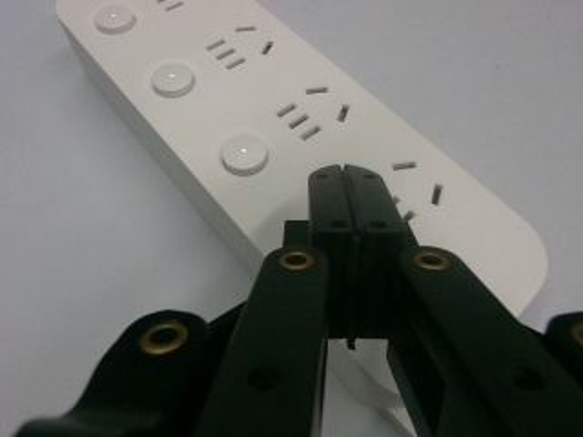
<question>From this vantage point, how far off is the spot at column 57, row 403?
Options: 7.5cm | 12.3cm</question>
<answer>12.3cm</answer>
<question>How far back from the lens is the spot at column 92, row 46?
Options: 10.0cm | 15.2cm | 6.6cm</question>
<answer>15.2cm</answer>
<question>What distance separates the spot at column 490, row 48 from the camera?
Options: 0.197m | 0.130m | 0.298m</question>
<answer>0.197m</answer>
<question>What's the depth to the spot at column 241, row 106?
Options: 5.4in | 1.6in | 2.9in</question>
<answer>5.4in</answer>
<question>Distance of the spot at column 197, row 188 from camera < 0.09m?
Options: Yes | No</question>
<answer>No</answer>
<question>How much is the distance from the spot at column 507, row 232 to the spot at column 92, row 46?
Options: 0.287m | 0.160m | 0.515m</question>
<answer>0.160m</answer>
